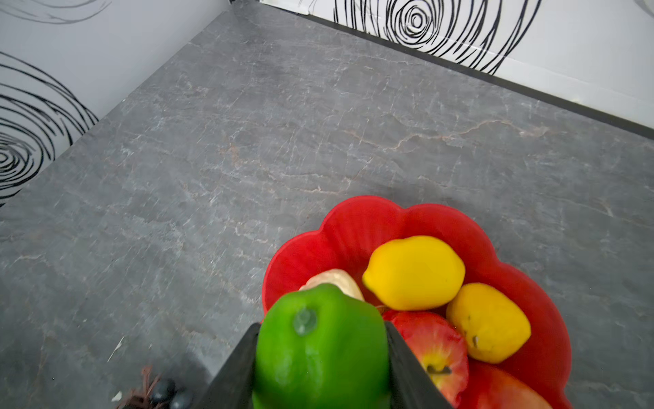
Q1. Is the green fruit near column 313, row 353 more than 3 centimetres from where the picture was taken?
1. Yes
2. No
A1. 1.

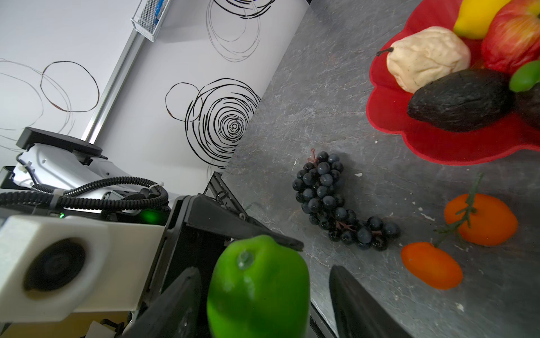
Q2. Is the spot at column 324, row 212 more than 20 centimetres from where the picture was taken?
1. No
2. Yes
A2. 2.

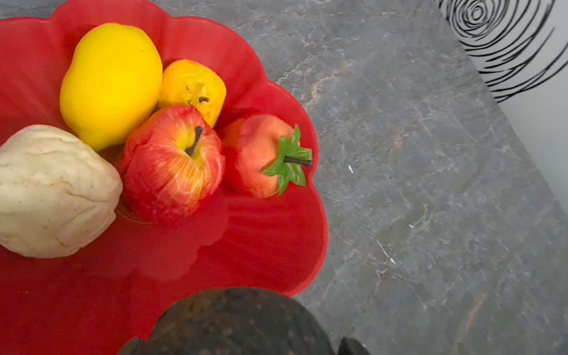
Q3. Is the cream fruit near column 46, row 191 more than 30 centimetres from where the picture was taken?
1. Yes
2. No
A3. 2.

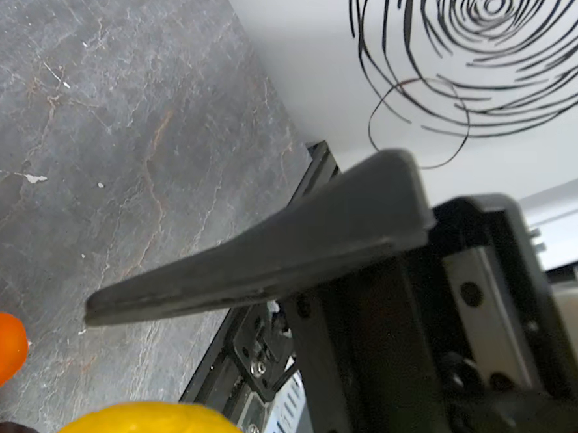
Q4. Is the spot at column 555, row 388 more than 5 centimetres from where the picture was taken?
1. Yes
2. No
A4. 1.

